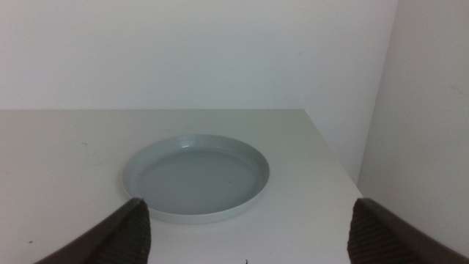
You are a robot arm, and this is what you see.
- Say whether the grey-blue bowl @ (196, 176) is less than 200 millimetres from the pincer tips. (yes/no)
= No
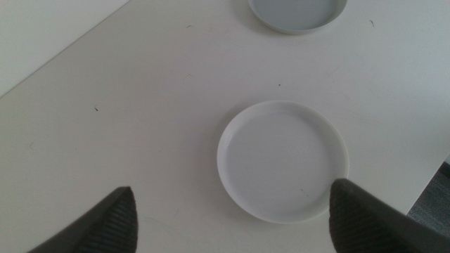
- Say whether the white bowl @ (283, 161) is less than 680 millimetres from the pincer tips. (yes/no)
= Yes
